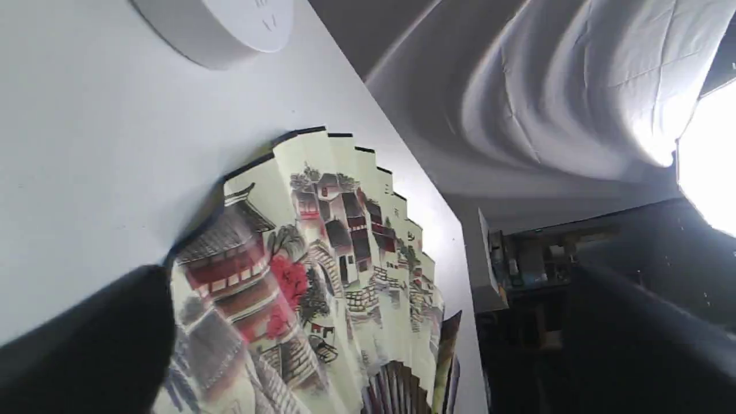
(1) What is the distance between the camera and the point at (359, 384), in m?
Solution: 0.371 metres.
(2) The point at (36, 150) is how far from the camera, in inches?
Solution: 7.0 inches.
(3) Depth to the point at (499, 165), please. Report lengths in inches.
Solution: 93.0 inches.
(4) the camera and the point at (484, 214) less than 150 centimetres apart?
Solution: No.
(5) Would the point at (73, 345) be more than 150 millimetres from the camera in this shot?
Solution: No.
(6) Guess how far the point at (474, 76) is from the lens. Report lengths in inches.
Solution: 68.9 inches.
